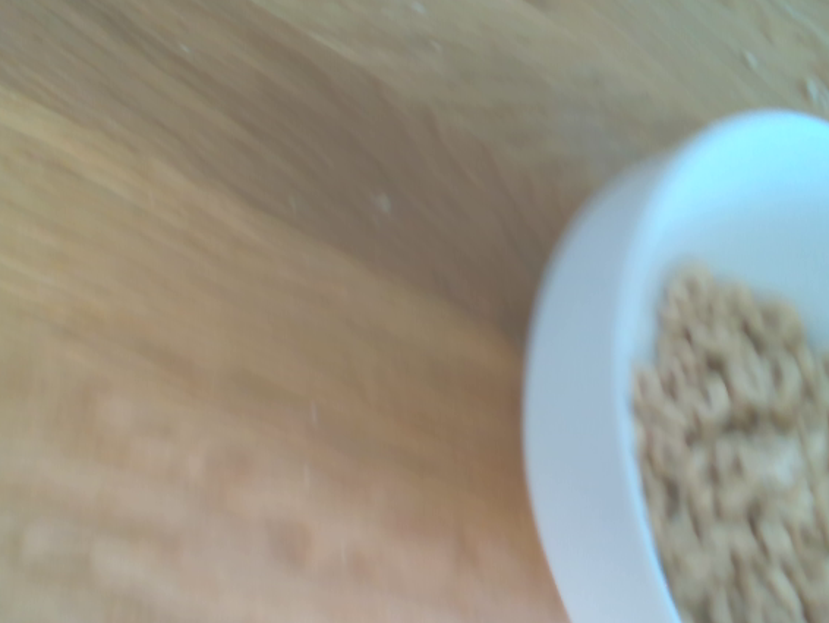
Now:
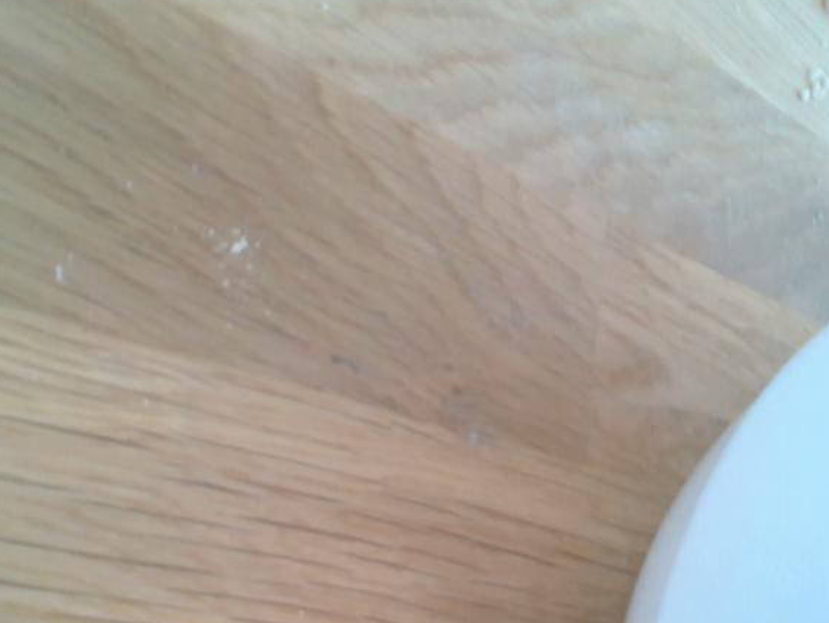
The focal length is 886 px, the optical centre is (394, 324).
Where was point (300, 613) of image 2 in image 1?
[405, 410]
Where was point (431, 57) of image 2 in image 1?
[504, 107]
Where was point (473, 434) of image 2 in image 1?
[515, 333]
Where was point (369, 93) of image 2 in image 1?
[465, 125]
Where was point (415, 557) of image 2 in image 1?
[473, 396]
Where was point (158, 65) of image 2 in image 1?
[349, 101]
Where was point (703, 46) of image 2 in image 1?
[699, 113]
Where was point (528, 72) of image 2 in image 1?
[567, 121]
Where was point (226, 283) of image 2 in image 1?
[376, 221]
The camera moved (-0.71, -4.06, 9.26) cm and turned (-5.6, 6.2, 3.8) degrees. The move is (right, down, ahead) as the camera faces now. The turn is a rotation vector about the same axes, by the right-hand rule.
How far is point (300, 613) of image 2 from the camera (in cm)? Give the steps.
Match in image 1: (405, 410)
Lens distortion: small
Without the rotation = (405, 410) rotated by (5.6, -6.2, -3.8) degrees = (312, 326)
Disparity in y = 326 - 613 = -287 px
Pixels from centre = 326 - 324 = 2 px
Depth = (focal length · move down - pixels from centre · move ahead) / disparity = (886 · (-4.06) - 2 · 9.26) / (-287) = (-3597.16 - 18.52) / (-287) = -3615.68 / (-287) = 12.6 cm
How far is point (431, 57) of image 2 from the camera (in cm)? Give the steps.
Match in image 1: (504, 107)
Lens distortion: small
Without the rotation = (504, 107) rotated by (5.6, -6.2, -3.8) degrees = (392, 11)
Disparity in y = 11 - 57 = -46 px
Pixels from centre = 11 - 324 = -313 px
Depth = (focal length · move down - pixels from centre · move ahead) / disparity = (886 · (-4.06) - (-313) · 9.26) / (-46) = (-3597.16 - (-2898.38)) / (-46) = -698.78 / (-46) = 15.2 cm
